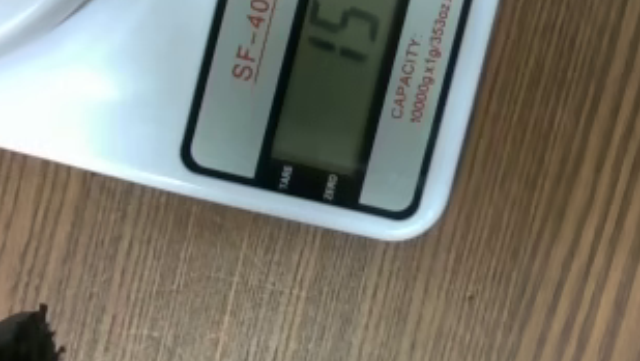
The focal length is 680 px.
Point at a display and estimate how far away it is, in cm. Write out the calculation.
Position in the image: (322, 133)
Edge pixels: (296, 45), (382, 66)
Apparent size = sqrt((382 - 296)^2 + (66 - 45)^2) = 89 px
Real size ≈ 2.0 cm
Distance from the camera = focal length * real size / apparent size = 680 * 2.0 / 89 = 15.3 cm
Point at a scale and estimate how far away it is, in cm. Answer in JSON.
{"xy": [220, 48], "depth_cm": 15.0}
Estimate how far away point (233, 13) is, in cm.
15.0
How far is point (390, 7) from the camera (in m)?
0.154
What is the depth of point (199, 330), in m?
0.174
